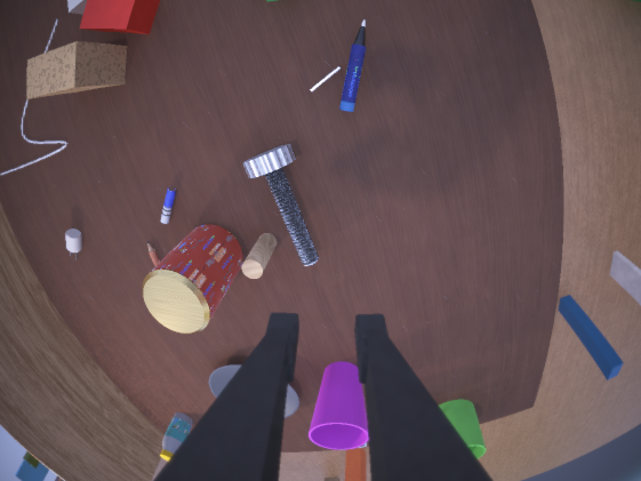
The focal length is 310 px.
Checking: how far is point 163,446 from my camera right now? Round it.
18 in
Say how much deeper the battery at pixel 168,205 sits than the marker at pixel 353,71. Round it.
3 in
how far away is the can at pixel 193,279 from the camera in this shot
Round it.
10 in
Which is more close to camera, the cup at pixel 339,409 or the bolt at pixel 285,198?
the bolt
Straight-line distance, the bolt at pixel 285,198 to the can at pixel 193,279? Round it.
4 in
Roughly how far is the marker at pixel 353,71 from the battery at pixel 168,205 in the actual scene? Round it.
10 in
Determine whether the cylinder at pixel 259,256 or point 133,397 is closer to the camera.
the cylinder at pixel 259,256
